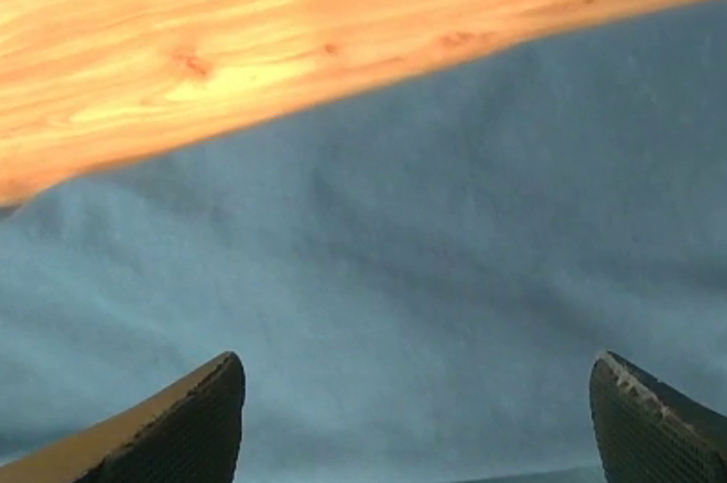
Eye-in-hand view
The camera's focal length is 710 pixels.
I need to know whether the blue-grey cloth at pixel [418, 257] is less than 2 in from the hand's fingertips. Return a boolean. False
